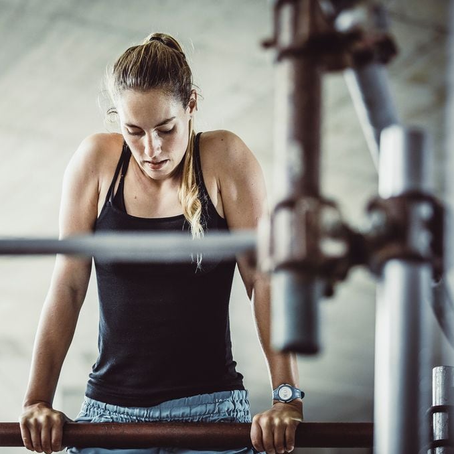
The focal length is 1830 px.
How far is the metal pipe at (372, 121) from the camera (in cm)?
268.5
